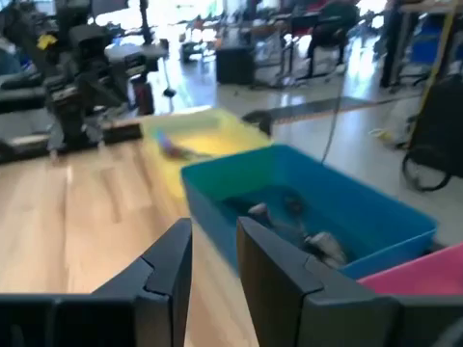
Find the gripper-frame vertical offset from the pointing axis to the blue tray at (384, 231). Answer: Down 131 millimetres.
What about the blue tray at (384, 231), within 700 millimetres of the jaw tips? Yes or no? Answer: Yes.
